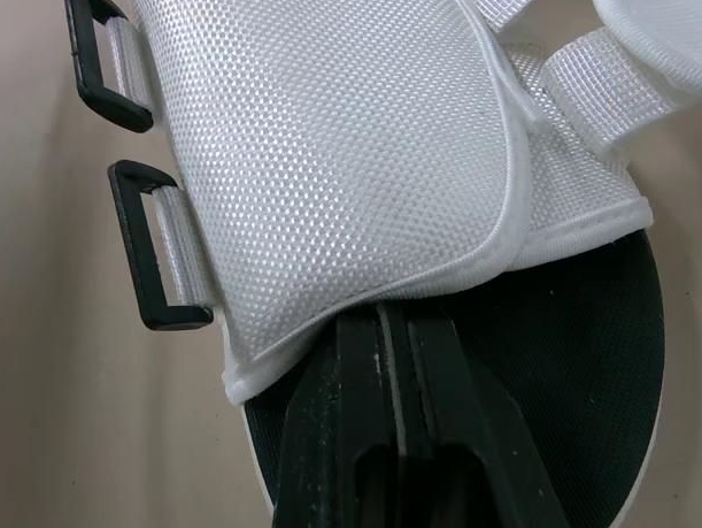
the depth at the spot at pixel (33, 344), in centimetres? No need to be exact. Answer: 13 cm.
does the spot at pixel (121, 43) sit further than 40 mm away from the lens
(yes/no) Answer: Yes
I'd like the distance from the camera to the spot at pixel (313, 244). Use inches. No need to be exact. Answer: Around 3 in.
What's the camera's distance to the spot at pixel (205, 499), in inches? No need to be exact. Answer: The depth is 4 in.
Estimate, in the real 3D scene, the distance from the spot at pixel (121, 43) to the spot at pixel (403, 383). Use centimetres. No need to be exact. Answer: About 9 cm, straight-line.
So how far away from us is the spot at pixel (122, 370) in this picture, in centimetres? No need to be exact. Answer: Maybe 12 cm.
